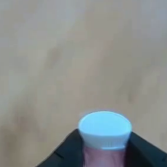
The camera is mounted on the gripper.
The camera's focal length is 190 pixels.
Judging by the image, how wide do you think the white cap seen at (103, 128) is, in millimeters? 26 mm
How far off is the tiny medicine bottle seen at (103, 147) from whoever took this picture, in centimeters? 9.1 cm
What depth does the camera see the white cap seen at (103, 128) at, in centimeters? 9.5 cm
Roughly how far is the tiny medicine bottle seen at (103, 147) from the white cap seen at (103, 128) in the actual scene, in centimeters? 1.0 cm
